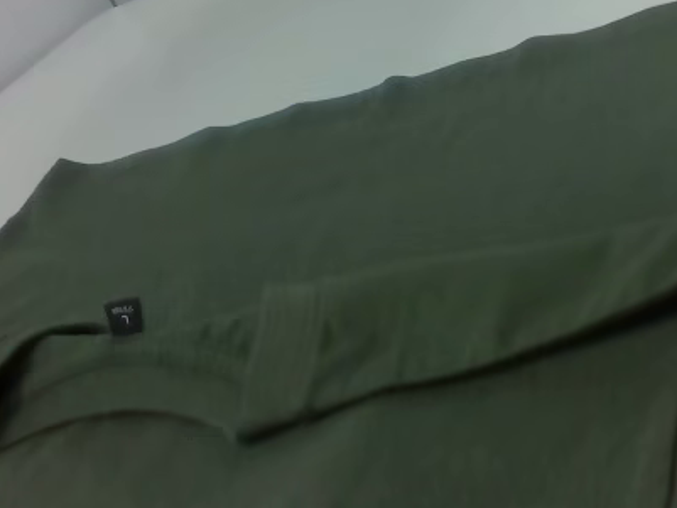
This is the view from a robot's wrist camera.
1. Pick the farther one: the spot at (x=296, y=145) or the shirt at (x=409, y=338).
the spot at (x=296, y=145)
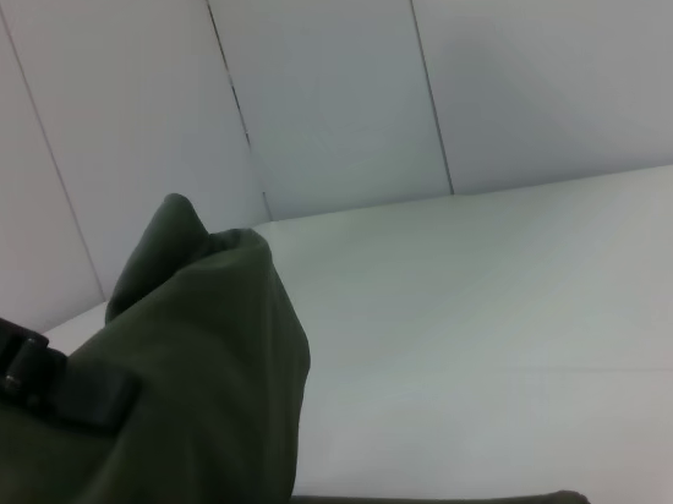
2. Pick the farther one: the pale panelled wall at (x=315, y=81) or the spot at (x=542, y=236).
the pale panelled wall at (x=315, y=81)
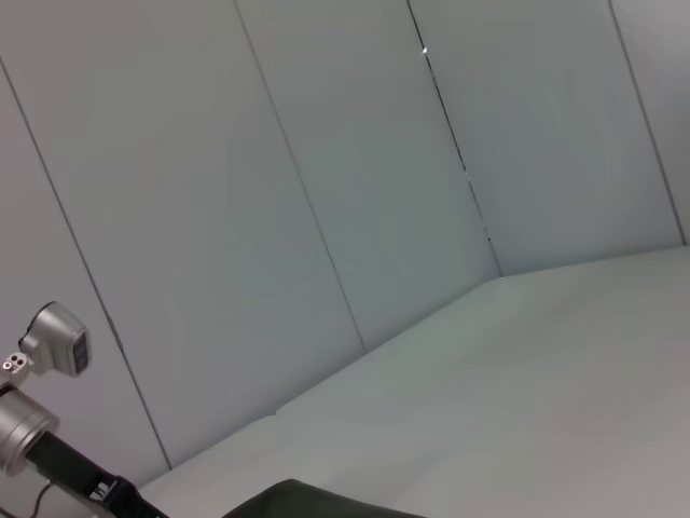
3. Pick the farther one: the shirt at (x=307, y=501) or the spot at (x=77, y=442).
the spot at (x=77, y=442)
